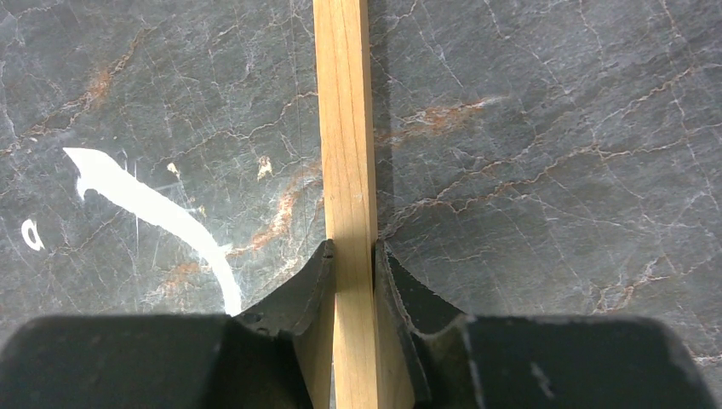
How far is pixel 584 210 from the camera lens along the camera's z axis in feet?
0.44

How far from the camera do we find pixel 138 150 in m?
0.18

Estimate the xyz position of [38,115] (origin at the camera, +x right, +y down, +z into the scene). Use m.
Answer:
(-0.166, -0.047, 0.189)

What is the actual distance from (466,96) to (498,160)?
2.7 centimetres

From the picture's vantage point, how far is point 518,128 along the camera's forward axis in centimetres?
13.7

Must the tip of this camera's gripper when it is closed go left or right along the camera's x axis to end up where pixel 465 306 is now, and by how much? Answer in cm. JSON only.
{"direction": "right", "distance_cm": 4.4}

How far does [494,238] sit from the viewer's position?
14.3cm

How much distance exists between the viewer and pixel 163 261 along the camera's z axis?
0.591 feet

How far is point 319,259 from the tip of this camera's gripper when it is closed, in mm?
32

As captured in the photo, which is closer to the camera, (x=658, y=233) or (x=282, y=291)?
(x=282, y=291)

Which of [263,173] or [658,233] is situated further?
[263,173]

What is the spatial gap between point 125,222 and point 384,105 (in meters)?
0.14

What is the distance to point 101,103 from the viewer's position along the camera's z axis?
0.586 feet

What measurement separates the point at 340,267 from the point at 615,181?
4.25 inches

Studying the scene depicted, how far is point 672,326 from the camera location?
5.19 inches

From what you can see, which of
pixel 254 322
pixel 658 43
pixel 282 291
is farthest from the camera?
pixel 658 43

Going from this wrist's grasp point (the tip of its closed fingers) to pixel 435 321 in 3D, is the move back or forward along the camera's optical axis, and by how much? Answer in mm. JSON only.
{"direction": "back", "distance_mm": 77}

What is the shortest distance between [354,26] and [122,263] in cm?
16.1

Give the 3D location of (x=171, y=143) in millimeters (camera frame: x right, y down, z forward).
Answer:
(-88, -29, 172)

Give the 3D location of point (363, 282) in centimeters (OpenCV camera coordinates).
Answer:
(0.2, 3.1, 15.0)

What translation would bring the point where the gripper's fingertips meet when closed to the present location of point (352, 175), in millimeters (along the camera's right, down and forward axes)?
(-2, -29, -2)

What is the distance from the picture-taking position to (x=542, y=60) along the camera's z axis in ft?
0.43

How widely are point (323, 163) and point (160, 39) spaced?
98 mm

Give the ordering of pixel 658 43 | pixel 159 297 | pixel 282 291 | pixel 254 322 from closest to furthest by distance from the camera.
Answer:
1. pixel 254 322
2. pixel 282 291
3. pixel 658 43
4. pixel 159 297

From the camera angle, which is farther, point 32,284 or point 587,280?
point 32,284

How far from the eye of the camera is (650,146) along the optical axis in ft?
0.42
